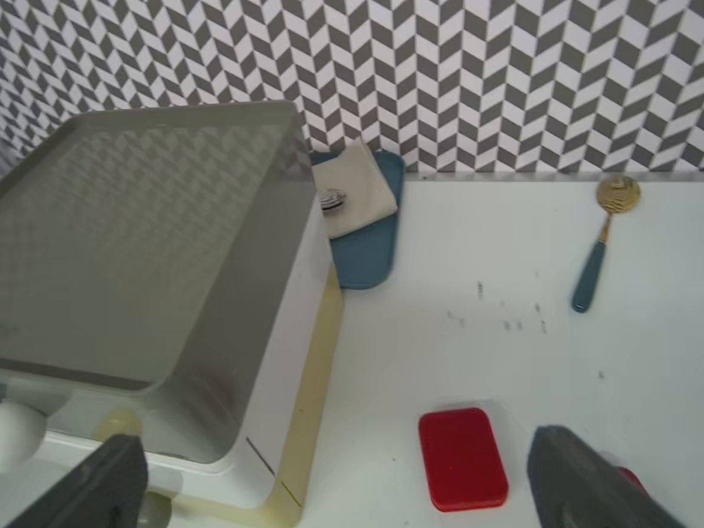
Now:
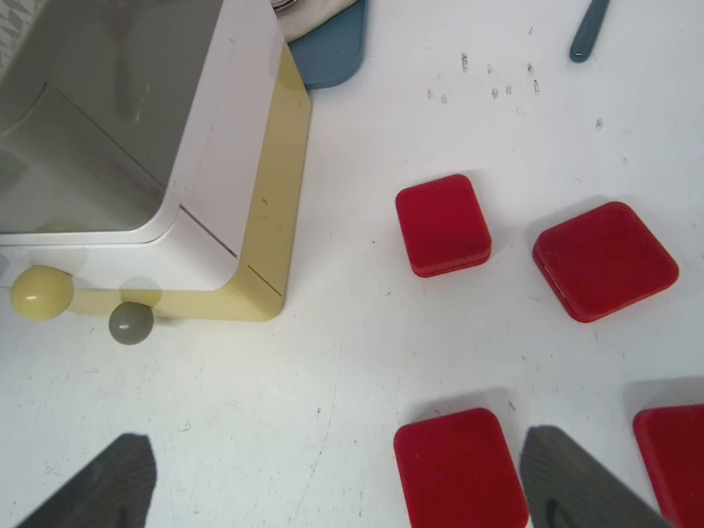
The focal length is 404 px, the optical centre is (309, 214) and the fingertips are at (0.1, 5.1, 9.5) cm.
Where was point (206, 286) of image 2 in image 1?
[246, 504]
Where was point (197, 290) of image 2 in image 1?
[232, 503]
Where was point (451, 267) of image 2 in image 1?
[469, 506]
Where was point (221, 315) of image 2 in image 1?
[240, 520]
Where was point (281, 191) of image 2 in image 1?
[313, 394]
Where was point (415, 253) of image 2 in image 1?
[435, 484]
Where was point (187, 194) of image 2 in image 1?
[251, 426]
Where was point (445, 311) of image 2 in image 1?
out of view
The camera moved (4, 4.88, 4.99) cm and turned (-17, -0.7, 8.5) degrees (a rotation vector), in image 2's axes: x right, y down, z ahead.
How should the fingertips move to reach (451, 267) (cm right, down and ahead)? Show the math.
Same point in image 1: (469, 506)
Lens distortion: small, but non-square pixels can throw off triangulation
Depth by eye ~ 26.4 cm
Right of the camera ~ 9.2 cm
Down from the camera ~ 3.2 cm
Offset = (right, down, depth) - fingertips = (9.2, 3.2, 26.4) - (0.1, 5.1, 9.5) = (9.1, -1.9, 16.9) cm
Between the fingers? no
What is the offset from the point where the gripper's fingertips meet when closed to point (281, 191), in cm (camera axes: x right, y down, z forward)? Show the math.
Same point in image 1: (313, 394)
Lens distortion: small, but non-square pixels can throw off triangulation
Depth by eye ~ 29.7 cm
Right of the camera = (x - centre x) * depth / focal length = (281 - 309) * 29.7 / 404 = -2.1 cm
Down from the camera = (y - centre y) * depth / focal length = (191 - 214) * 29.7 / 404 = -1.7 cm
Offset = (right, down, depth) - fingertips = (-2.1, -1.7, 29.7) - (0.1, 5.1, 9.5) = (-2.2, -6.8, 20.2) cm
Between the fingers? no
